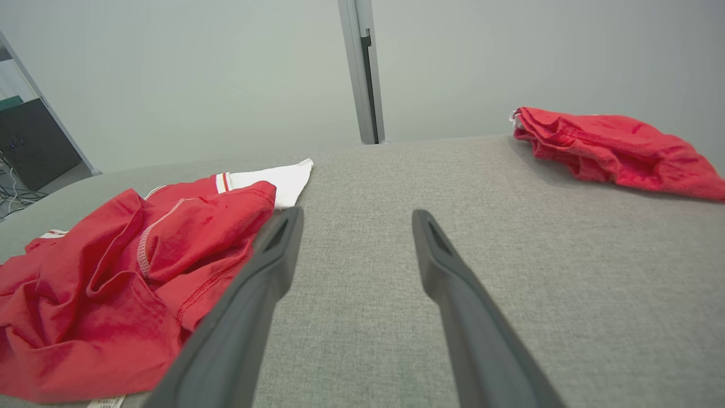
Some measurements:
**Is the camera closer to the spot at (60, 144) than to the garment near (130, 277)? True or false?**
false

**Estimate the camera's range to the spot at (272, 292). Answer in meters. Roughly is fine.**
0.08 m

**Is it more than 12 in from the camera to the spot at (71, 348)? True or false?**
false

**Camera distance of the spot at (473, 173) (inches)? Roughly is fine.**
12 in

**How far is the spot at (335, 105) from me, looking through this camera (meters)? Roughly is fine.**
0.68 m

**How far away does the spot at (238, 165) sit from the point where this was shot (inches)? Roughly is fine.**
17 in

